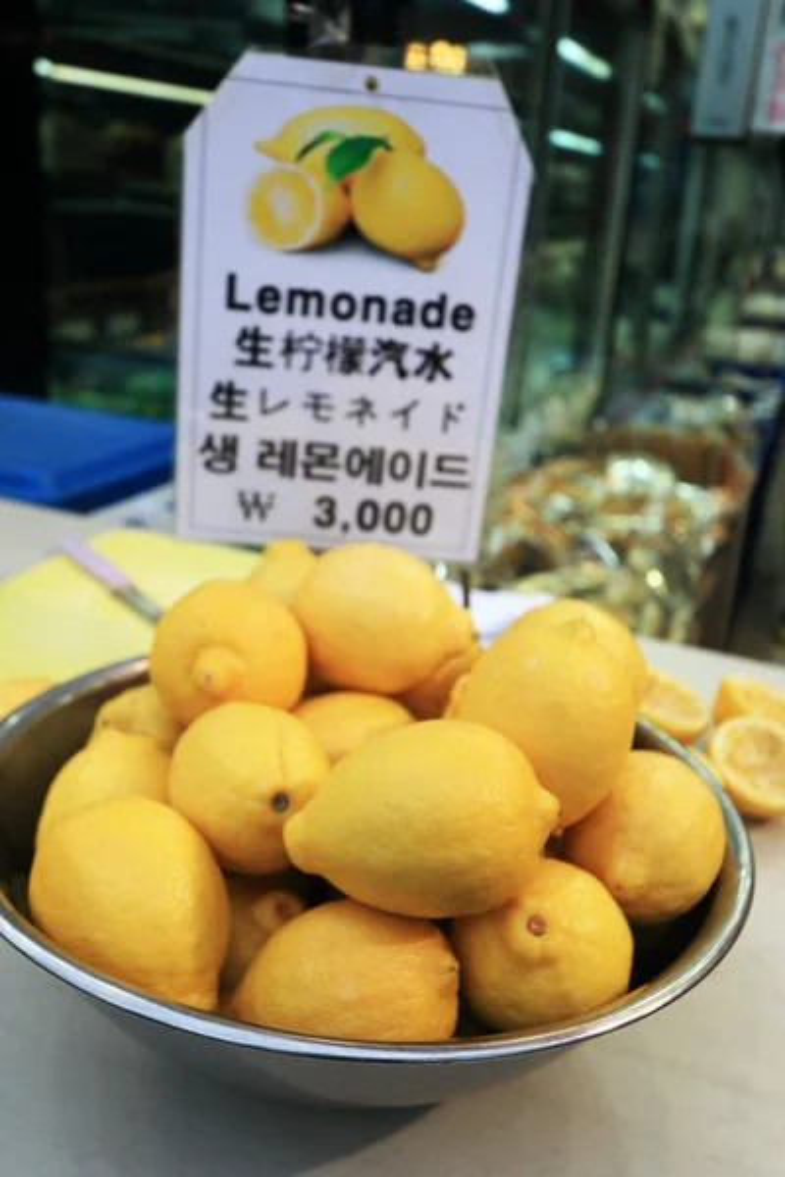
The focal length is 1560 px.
[INFO] the yellow lemon @ (426, 822) vs the price tag sign @ (346, 305) farther: the price tag sign
[INFO] depth offset the spot at pixel (403, 279) relative to the spot at pixel (530, 944): 26 cm
[INFO] the price tag sign @ (346, 305) ↔ the spot at pixel (530, 944) distance: 37 cm
[INFO] distance between the yellow lemon @ (426, 822) and the spot at pixel (403, 279): 35 cm
[INFO] measured depth of the spot at pixel (244, 611): 58 cm
[INFO] the spot at pixel (568, 899) distance from viewpoint: 51 cm
